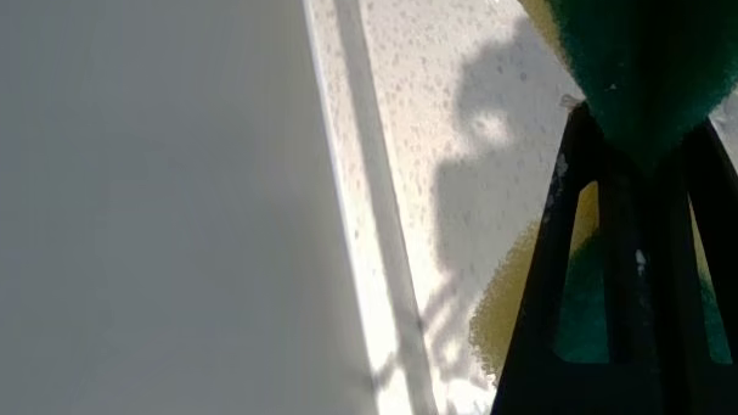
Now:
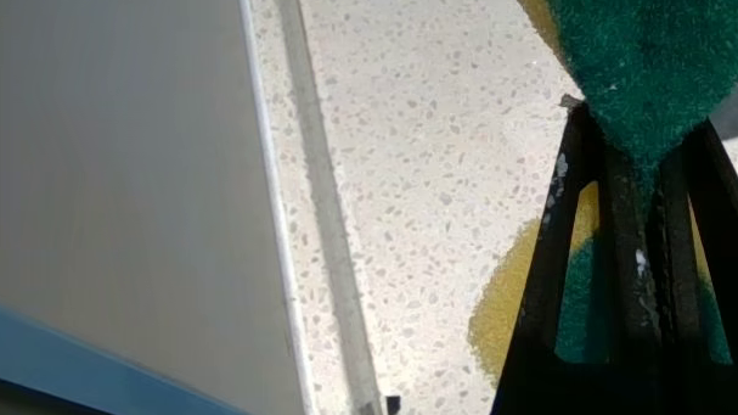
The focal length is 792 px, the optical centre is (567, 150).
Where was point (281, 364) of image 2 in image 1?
out of view
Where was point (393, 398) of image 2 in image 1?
out of view
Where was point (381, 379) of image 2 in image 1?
out of view
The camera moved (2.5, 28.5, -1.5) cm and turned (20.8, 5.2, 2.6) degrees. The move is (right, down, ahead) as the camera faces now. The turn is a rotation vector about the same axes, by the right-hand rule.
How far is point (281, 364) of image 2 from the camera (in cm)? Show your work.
Same point in image 1: out of view, so can't triangulate
Estimated depth ≈ 25.0 cm
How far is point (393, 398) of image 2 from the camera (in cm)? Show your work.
Same point in image 1: out of view, so can't triangulate
Estimated depth ≈ 30.5 cm
